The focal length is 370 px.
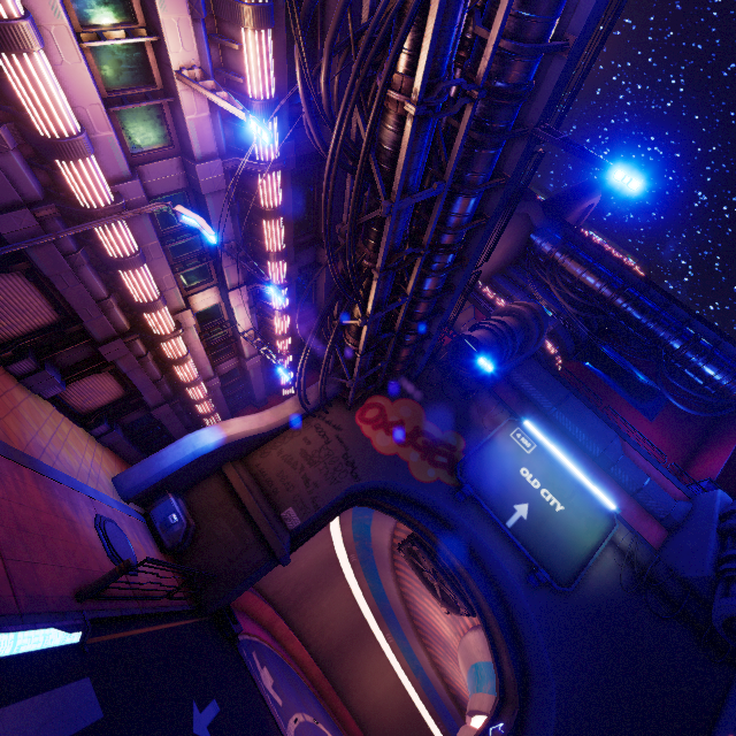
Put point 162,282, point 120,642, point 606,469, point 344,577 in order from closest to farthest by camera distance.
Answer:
point 120,642 → point 162,282 → point 606,469 → point 344,577

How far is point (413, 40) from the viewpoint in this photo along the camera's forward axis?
7.73 meters

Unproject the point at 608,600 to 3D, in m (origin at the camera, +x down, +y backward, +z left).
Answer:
(11.50, -18.17, -11.90)

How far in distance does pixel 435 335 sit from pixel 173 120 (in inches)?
535

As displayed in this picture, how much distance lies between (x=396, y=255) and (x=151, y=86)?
7.78 m

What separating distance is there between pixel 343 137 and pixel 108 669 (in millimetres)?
12456

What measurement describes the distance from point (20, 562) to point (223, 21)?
39.4 feet

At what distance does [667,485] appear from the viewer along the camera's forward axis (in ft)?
79.5

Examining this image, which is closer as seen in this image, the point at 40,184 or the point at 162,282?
the point at 40,184

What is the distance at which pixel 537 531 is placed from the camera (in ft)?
61.7

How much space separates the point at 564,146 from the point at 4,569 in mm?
15687

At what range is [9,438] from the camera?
346 inches

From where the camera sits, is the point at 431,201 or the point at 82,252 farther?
the point at 431,201

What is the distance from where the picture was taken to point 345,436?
20.8 meters

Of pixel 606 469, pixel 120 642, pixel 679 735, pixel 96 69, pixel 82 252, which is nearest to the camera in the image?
pixel 96 69

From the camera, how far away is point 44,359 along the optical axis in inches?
465

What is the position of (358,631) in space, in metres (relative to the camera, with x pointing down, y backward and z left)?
(28.82, -40.19, 1.07)

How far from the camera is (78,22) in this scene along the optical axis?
7.45 meters

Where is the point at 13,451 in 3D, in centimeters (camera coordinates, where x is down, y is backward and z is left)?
(194, -856, 825)

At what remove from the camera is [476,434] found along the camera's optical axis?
22.0 meters

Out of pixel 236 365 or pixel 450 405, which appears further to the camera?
pixel 450 405

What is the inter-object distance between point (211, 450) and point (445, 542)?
13.9 meters

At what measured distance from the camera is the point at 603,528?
19.4m
